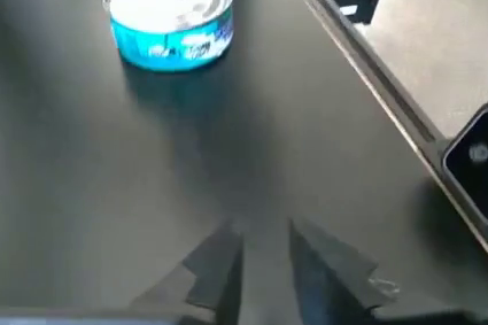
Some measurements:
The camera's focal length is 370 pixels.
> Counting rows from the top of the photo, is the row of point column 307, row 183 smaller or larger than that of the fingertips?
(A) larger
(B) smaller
B
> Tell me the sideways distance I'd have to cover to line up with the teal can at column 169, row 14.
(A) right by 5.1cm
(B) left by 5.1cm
B
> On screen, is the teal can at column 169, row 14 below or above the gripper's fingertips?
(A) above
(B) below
A
